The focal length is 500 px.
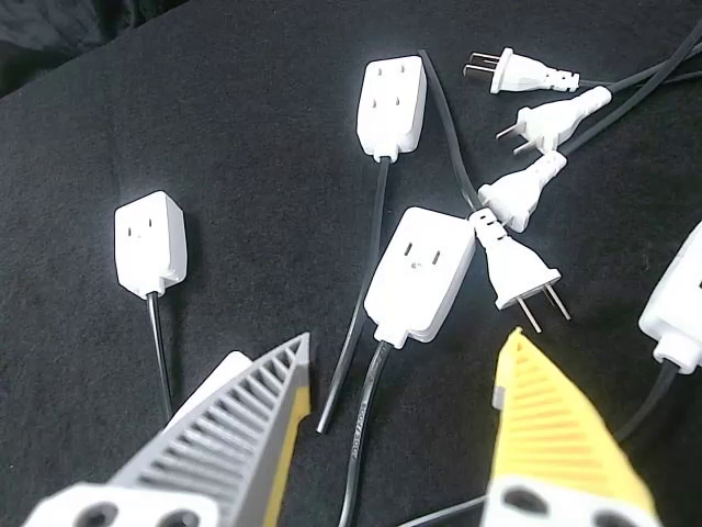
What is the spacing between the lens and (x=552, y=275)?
18.5cm

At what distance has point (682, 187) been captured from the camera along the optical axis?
0.203 m

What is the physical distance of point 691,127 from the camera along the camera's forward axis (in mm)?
215

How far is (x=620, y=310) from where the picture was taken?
0.609 feet

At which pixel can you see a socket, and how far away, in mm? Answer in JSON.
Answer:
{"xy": [422, 269], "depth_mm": 193}

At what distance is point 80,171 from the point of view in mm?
312

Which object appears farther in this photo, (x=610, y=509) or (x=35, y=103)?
(x=35, y=103)

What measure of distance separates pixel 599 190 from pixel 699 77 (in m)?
0.077

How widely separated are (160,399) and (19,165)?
0.216 metres

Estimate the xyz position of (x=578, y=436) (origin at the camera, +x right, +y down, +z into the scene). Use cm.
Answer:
(4.2, 3.1, 8.8)

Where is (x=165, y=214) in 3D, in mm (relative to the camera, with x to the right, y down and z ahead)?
(-86, -21, 247)

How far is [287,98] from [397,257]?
0.141 metres

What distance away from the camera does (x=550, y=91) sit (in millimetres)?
242

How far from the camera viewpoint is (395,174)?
0.243 metres

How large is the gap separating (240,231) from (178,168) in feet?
0.221

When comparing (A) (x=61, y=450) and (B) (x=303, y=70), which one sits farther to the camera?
(B) (x=303, y=70)

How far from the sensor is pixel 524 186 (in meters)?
0.206

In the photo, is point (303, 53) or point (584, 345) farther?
point (303, 53)
